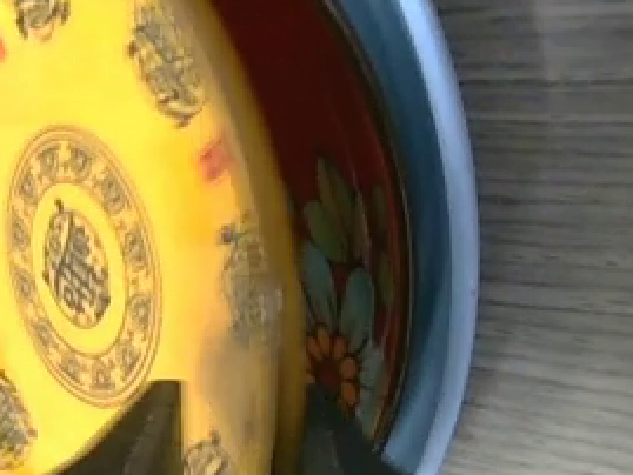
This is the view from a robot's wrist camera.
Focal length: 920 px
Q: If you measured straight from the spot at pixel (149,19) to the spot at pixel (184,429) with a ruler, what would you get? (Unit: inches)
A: ~2.6 in.
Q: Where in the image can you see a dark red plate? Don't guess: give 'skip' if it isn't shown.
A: (307,78)
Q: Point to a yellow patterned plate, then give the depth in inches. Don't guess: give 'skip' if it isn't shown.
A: (74,264), 6.8 in
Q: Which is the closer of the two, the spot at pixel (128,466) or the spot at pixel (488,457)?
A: The spot at pixel (128,466).
